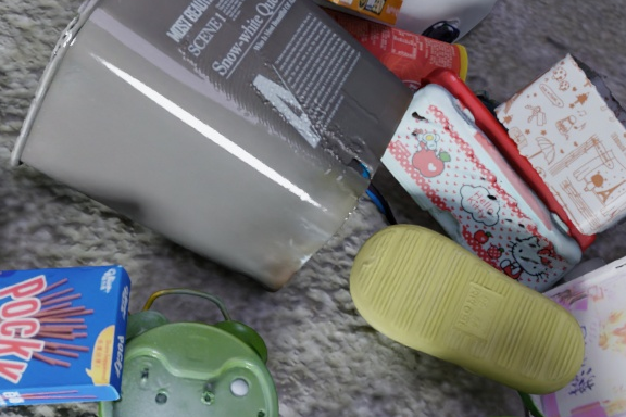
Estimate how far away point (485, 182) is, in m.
0.801
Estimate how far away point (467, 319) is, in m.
0.737
